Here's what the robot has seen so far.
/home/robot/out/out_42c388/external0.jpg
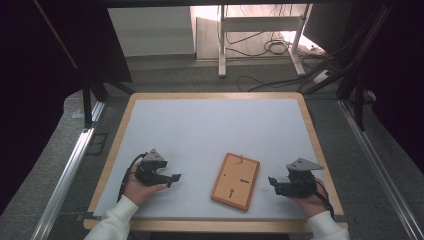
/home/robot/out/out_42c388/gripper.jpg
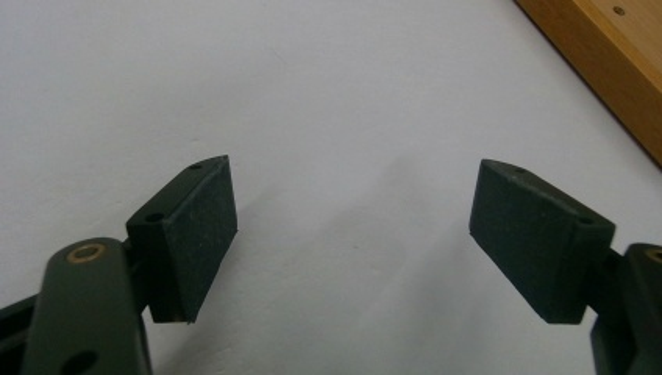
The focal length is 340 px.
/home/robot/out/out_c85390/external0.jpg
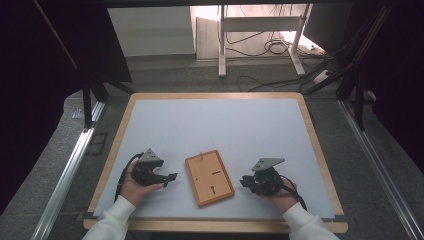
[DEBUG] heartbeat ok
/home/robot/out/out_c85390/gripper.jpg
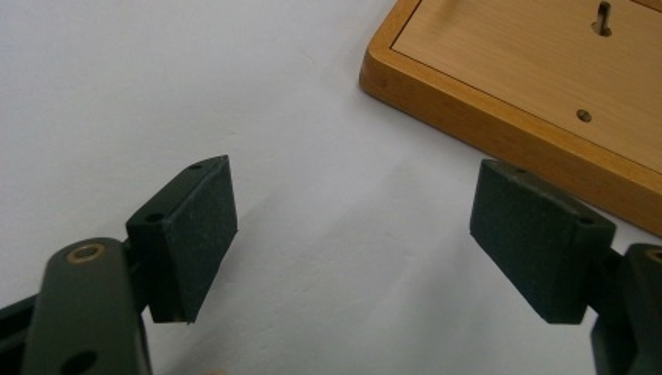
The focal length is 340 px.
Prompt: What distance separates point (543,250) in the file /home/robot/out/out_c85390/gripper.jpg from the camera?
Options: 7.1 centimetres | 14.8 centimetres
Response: 7.1 centimetres

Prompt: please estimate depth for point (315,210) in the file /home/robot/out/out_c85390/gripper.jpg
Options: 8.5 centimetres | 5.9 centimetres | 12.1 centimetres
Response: 12.1 centimetres

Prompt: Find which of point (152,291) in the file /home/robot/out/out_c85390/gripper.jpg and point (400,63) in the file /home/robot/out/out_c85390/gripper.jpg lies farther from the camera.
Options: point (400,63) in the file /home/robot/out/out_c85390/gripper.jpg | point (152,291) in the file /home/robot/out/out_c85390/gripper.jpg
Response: point (400,63) in the file /home/robot/out/out_c85390/gripper.jpg

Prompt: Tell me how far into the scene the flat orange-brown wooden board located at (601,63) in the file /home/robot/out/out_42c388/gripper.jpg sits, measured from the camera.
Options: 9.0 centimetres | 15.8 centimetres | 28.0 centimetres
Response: 15.8 centimetres

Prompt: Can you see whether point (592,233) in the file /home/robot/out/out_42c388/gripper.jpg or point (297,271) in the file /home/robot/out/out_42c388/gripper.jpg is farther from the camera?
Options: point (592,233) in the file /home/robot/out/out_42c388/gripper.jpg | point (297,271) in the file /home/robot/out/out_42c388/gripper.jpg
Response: point (297,271) in the file /home/robot/out/out_42c388/gripper.jpg

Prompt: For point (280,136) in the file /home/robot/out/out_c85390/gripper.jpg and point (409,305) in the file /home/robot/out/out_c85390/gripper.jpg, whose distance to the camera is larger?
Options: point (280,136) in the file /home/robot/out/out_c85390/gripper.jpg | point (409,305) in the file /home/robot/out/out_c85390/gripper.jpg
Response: point (280,136) in the file /home/robot/out/out_c85390/gripper.jpg

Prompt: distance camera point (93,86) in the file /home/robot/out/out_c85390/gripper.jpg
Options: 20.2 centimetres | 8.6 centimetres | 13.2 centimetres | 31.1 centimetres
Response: 13.2 centimetres

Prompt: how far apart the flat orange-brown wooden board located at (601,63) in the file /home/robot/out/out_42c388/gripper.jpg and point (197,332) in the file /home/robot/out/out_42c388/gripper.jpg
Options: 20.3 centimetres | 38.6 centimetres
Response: 20.3 centimetres

